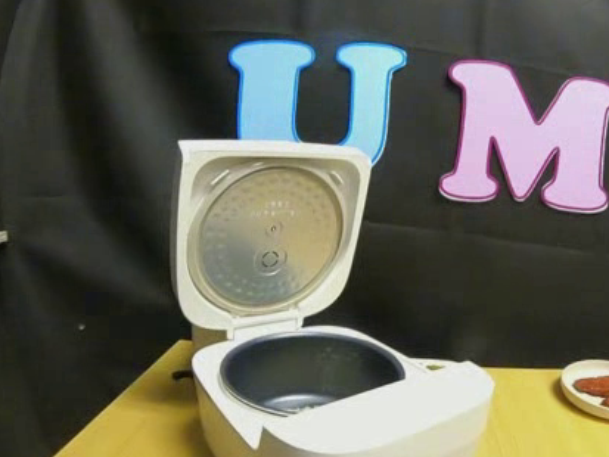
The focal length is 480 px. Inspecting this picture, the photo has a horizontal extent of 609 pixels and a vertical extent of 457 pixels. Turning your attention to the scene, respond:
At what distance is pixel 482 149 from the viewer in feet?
2.702

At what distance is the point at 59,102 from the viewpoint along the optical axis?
855 millimetres

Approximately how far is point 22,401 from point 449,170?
1075mm

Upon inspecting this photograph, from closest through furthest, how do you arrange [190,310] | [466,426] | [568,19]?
[466,426] → [190,310] → [568,19]

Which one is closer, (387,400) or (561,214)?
(387,400)

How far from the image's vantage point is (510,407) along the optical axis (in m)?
0.657

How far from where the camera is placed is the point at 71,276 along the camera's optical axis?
35.50 inches

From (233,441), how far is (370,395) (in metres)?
0.139

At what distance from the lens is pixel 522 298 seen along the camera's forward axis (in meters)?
0.847

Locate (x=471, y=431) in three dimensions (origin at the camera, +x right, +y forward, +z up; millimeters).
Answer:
(153, 381, -213)

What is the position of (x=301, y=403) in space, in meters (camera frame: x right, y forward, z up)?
(-0.007, 0.593, -0.265)

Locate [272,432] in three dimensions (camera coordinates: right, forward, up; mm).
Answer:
(-28, 328, -175)

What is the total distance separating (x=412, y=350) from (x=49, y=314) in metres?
0.771

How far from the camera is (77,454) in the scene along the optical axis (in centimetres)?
48.6

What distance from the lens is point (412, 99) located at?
0.824 metres

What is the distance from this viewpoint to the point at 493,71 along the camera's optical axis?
79.8cm

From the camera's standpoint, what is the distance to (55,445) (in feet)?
2.982

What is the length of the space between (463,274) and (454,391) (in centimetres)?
49.6

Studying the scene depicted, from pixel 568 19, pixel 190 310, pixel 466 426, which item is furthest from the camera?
pixel 568 19

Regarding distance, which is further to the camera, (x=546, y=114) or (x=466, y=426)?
(x=546, y=114)

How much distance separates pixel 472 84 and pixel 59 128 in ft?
2.678

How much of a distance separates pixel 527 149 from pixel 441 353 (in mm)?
484
